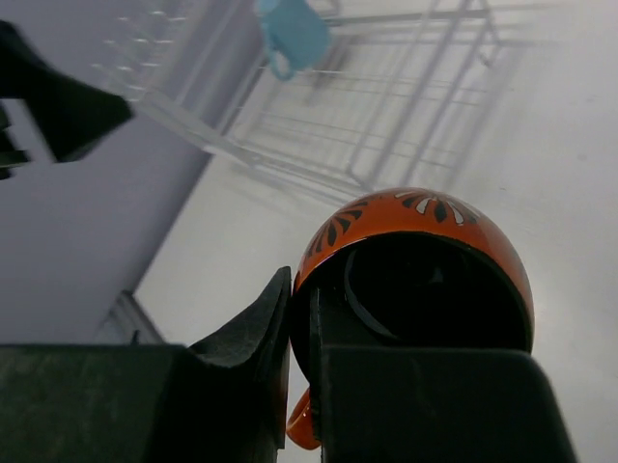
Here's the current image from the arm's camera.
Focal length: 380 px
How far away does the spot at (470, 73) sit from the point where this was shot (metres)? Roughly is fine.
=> 0.48 metres.
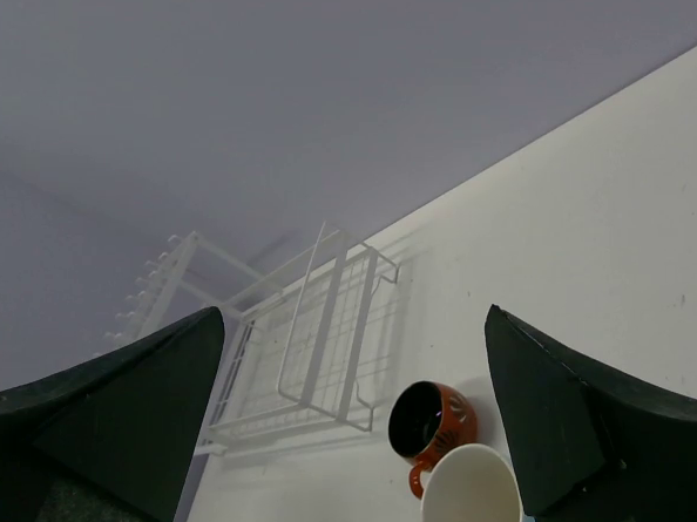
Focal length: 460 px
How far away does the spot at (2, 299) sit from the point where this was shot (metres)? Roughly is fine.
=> 0.79 metres.
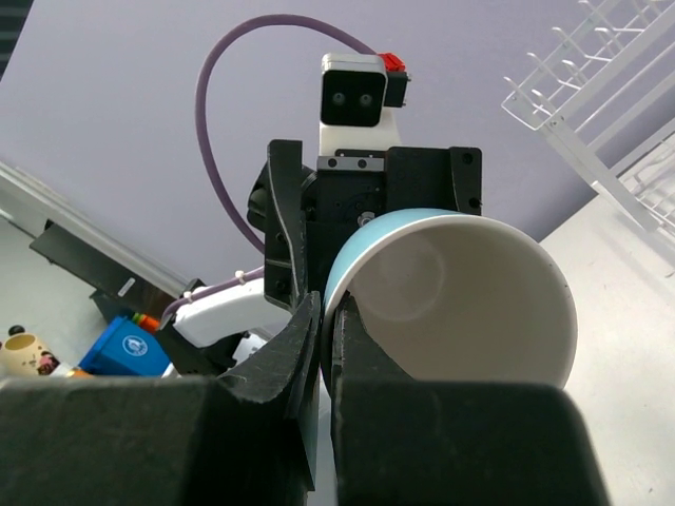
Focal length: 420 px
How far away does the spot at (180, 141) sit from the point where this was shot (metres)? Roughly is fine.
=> 0.68 metres.
